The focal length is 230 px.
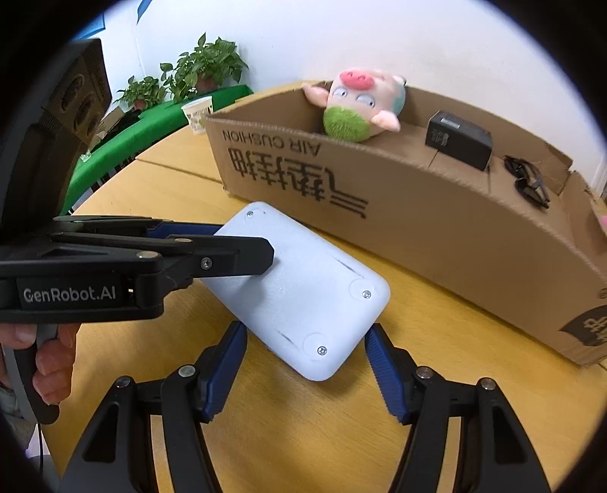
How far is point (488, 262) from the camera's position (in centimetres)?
10.3

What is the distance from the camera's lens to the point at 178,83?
2.555 ft

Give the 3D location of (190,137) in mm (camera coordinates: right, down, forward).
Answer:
(-247, -270, 404)

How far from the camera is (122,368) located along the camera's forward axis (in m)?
0.13

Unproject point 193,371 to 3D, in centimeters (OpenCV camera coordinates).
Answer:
(-4.0, 3.9, 7.0)

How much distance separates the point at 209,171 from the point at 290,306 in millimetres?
259

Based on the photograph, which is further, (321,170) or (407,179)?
(321,170)

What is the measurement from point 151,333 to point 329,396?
0.14 meters

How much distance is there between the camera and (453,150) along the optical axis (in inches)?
9.96

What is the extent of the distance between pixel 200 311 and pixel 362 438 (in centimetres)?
13.5

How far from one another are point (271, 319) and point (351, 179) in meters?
0.09

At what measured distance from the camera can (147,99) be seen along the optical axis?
1.21m

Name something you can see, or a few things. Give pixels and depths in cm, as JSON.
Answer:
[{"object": "black box", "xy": [459, 140], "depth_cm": 23.7}, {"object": "pink pig plush", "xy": [364, 106], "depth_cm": 23.4}]

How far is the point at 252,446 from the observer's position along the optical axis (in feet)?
0.32

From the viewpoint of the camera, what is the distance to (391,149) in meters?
0.27

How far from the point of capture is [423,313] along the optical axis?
0.14m

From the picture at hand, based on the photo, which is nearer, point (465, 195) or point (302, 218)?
point (465, 195)

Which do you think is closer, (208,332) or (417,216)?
(417,216)
